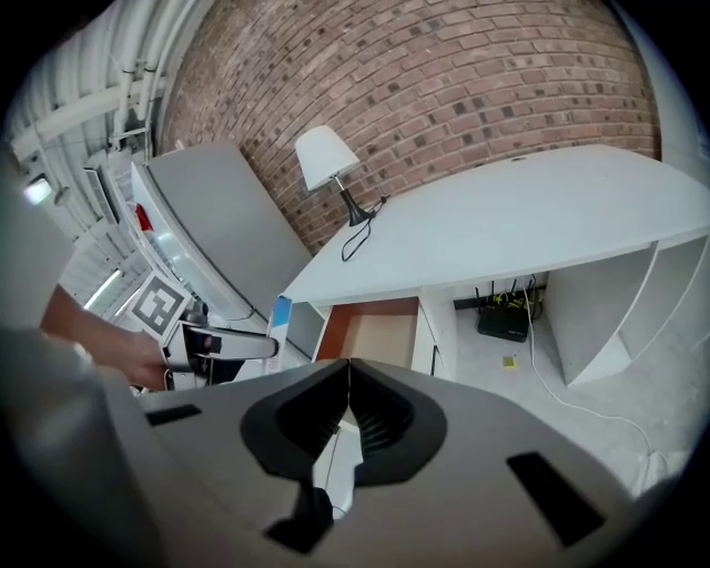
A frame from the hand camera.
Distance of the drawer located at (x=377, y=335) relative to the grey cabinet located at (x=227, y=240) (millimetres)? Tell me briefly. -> Around 732 mm, point to point.
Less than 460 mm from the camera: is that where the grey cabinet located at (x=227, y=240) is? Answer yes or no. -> No
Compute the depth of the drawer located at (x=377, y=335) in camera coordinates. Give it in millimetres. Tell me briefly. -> Depth: 488 mm.
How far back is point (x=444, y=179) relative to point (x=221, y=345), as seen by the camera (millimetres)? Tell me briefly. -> Approximately 413 mm.
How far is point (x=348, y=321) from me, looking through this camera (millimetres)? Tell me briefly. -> Looks like 580 mm.
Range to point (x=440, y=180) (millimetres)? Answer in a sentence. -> It's 568 mm away.
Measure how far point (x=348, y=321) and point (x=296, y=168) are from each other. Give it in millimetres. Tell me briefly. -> approx 804 mm
